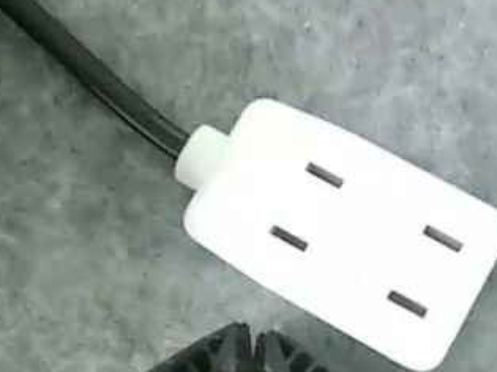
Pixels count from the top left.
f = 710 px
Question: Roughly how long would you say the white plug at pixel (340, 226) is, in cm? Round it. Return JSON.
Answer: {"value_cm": 6}

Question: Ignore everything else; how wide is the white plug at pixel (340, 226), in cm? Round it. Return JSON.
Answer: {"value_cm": 3}

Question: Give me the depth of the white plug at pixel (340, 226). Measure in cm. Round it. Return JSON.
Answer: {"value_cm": 13}

